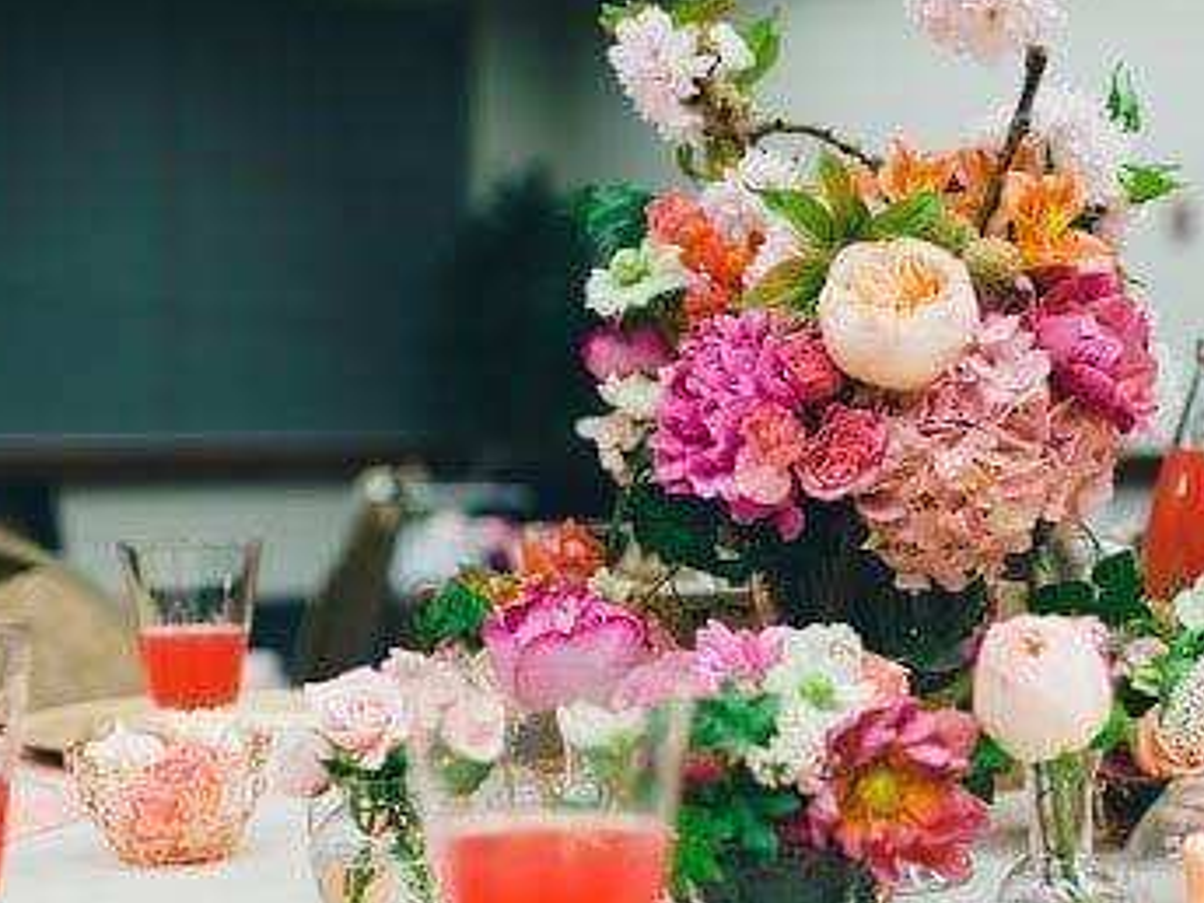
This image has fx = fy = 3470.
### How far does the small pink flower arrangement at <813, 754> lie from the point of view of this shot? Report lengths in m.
1.300 m

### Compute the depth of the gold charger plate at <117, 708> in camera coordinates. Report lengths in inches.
84.9 in

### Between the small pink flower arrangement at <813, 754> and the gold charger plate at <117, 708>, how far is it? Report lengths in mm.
965 mm

